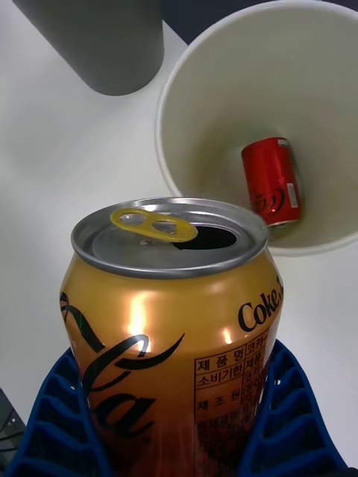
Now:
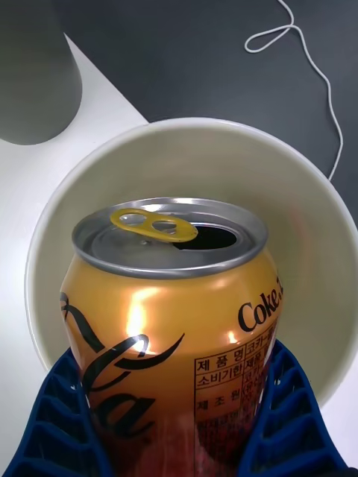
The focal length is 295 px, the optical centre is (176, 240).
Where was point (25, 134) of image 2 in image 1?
[119, 82]
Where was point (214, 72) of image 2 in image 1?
hidden
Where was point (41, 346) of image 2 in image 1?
[166, 165]
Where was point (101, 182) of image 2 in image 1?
[210, 64]
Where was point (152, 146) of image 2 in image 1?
[253, 31]
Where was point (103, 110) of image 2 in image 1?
hidden
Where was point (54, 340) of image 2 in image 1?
[171, 170]
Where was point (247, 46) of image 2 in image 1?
hidden
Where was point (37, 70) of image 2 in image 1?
[145, 15]
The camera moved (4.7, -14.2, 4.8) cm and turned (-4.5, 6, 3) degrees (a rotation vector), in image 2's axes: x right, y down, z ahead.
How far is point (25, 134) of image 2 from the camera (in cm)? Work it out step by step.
In image 1: (119, 82)
Lens distortion: small
Corrected for the turn = (119, 82) rotated by (4.5, -6, -3) degrees = (73, 50)
Disparity in y = 50 - 134 = -84 px
Pixels from centre = 50 - 240 = -190 px
Depth = (focal length · move down - pixels from centre · move ahead) / disparity = (295 · (-14.2) - (-190) · 4.8) / (-84) = (-4189 - (-912)) / (-84) = -3277 / (-84) = 39.0 cm
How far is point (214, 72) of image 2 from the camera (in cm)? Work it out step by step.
In image 1: hidden, so can't triangulate
Estimated depth ≈ 50.8 cm
